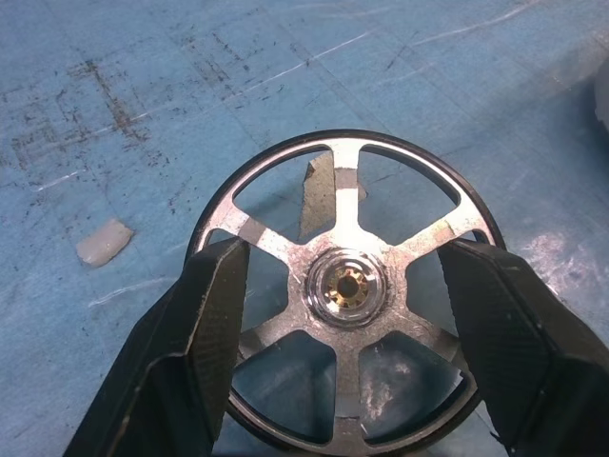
depth at the spoked rotor at (346, 285) ... 0.097 meters
camera-to-point (264, 127) distance ... 0.151 meters
point (215, 373) range from camera ... 0.071 meters
the small white scrap at (102, 242) range from camera ... 0.127 meters
depth of point (441, 413) ... 0.097 meters
estimated 3D distance, point (264, 127) to the spoked rotor at (346, 285) ... 0.082 meters
